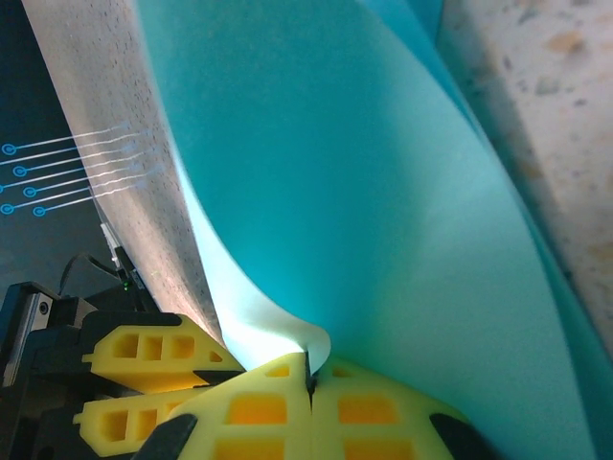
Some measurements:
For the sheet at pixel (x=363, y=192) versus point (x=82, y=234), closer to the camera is the sheet at pixel (x=363, y=192).
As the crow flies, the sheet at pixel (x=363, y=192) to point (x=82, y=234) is 75.9 centimetres.
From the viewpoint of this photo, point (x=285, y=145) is 7.4 centimetres away.
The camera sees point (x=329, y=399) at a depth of 6.7 centimetres.
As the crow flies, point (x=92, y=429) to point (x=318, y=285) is 11.2 centimetres.
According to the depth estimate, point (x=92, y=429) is 13.3 centimetres from the camera.
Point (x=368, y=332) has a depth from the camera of 7.6 centimetres.
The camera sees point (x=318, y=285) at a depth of 8.3 centimetres.
